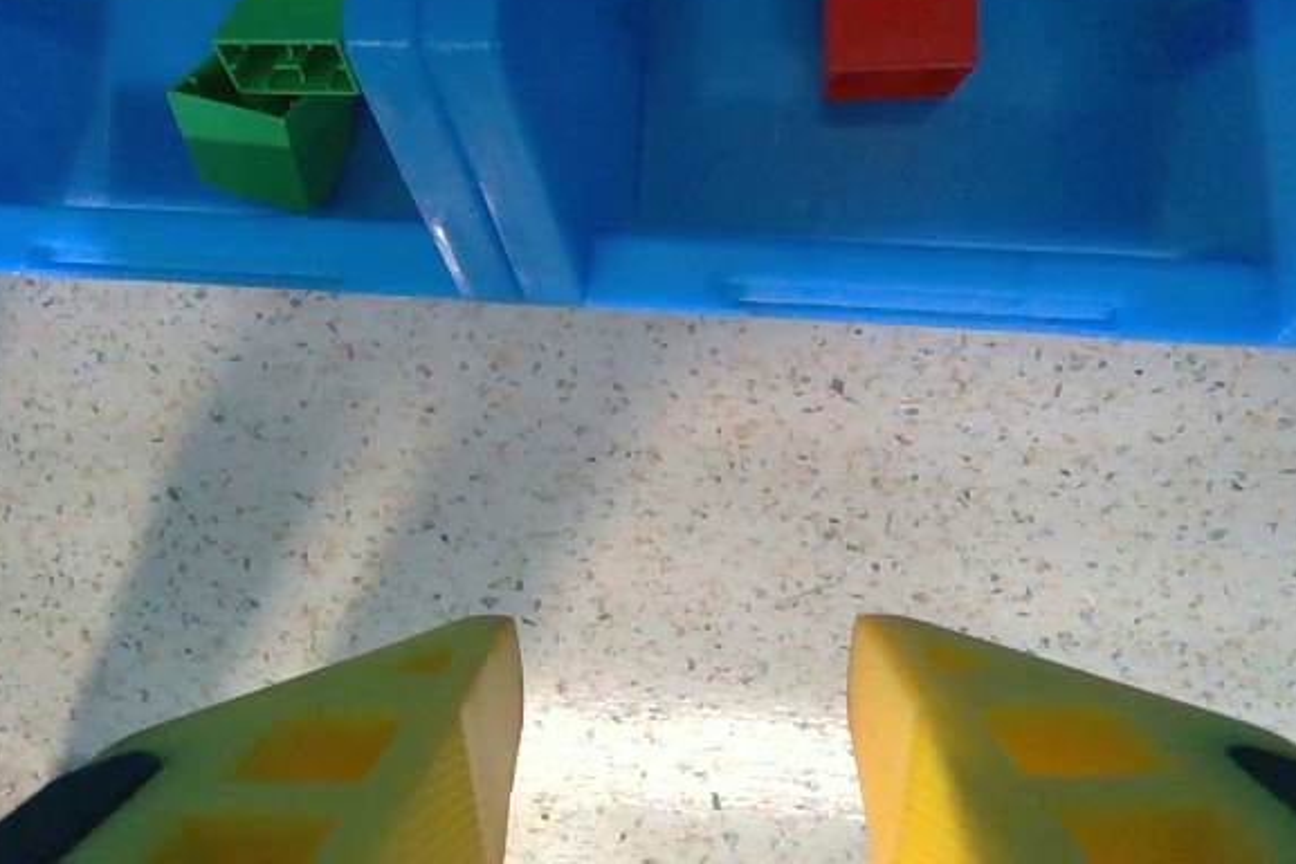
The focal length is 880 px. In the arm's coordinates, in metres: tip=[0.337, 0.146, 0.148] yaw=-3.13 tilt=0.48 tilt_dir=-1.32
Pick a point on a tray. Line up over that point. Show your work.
Tray: pixel (915, 277)
Where the gripper would land: (745, 468)
Gap right in the picture ~ 0.036 m
Gap up in the picture ~ 0.046 m
Picture right, in the arm's axes = (cos(yaw), sin(yaw)) = (cos(-3.13), sin(-3.13)) = (-1.000, -0.012)
Picture up, in the arm's axes = (-sin(yaw), cos(yaw)) = (0.012, -1.000)
Move = gap right * picture right + gap up * picture up = 0.036 * (-1.000, -0.012) + 0.046 * (0.012, -1.000) = (-0.035, -0.046) m
Target = tip + move = (0.337, 0.146) + (-0.035, -0.046) = (0.302, 0.100) m
Distance to move = sqrt((-0.035)**2 + (-0.046)**2) = 0.058 m
Lined up already (within 0.02 m)? 0.058 >= 0.02, so no
